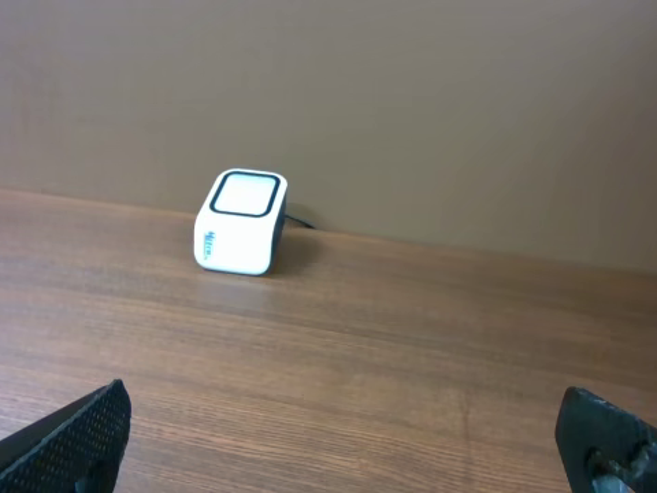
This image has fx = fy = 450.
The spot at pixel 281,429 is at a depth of 31.8 cm.
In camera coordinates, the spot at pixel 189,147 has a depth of 62.4 cm.
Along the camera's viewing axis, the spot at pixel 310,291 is 49.4 cm out.
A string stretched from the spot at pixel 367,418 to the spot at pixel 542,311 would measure 26.7 cm.
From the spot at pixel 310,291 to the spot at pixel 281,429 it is 19.4 cm.
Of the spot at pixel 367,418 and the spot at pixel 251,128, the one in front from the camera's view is the spot at pixel 367,418.
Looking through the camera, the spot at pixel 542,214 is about 58.6 cm away.
